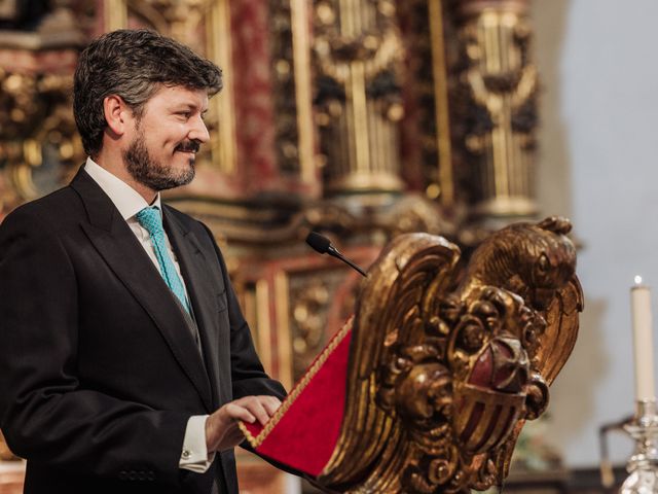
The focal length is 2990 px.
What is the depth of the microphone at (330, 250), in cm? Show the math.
Edges: (305, 239), (367, 273)
Actual span across the line of sight ≈ 12.0 cm
Apparent span = √((367 - 305)² + (273 - 239)²) = 71 px
Distance = focal length · actual span / apparent span = 2990 · 12.0 / 71 = 505.4 cm
